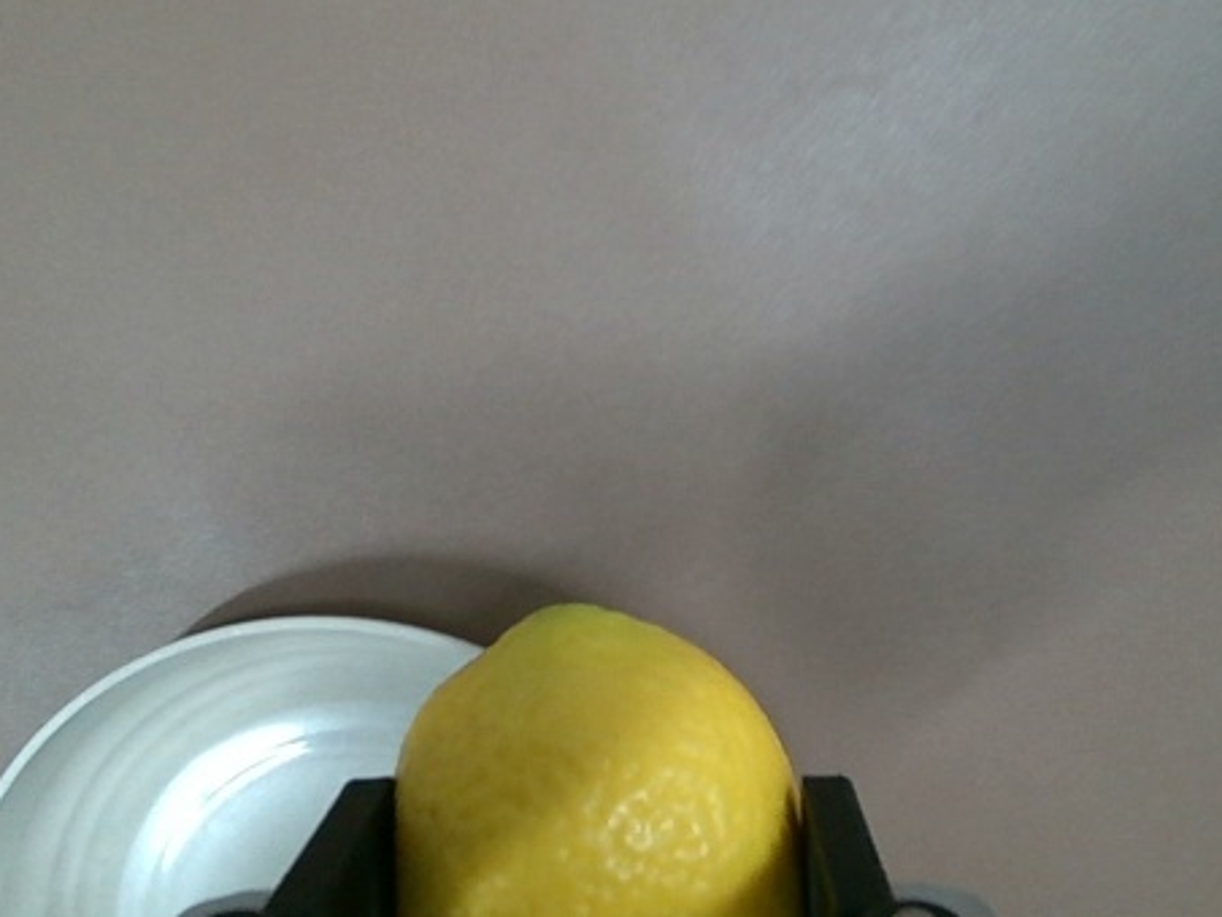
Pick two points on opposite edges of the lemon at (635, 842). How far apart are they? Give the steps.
Physical span ≈ 5.4 cm
Endpoints: (398, 842), (793, 842)
Span in the image = 793 - 398 = 395 px
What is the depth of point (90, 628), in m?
0.269
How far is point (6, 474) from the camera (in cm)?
26.5
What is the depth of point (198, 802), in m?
0.263
